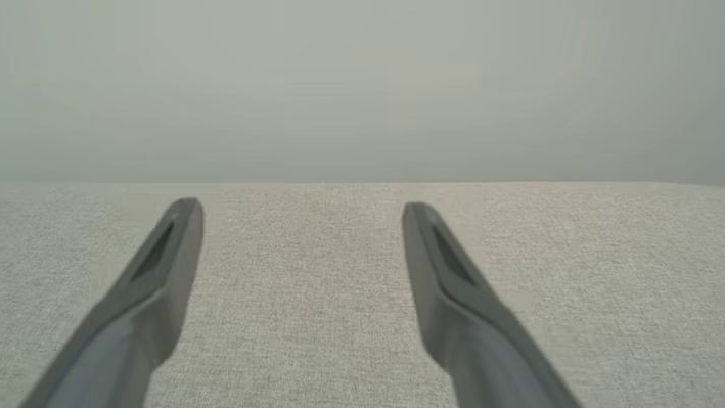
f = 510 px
Q: Is the surface at x=546, y=12 at less than 100 centimeters from the camera? Answer in JSON.
A: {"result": true}
Q: Of the two, the surface at x=559, y=8 and the surface at x=232, y=314, which is closest to the camera? Answer in JSON.
A: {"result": "surface at x=232, y=314"}
Q: How distant is the surface at x=519, y=80 from the surface at x=546, y=12, in centimetres? Answer in JSON.
A: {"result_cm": 6.7}
Q: Can you tell how far the surface at x=695, y=76 is from the camera, in centimetres? Answer in JSON.
A: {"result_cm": 52.5}
Q: What's farther from the viewpoint: the surface at x=74, y=232 or the surface at x=519, y=80? Answer in JSON.
A: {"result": "surface at x=519, y=80"}
Q: Can you tell how far the surface at x=282, y=69 is from the camera, in centimetres? Answer in JSON.
A: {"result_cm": 52.1}
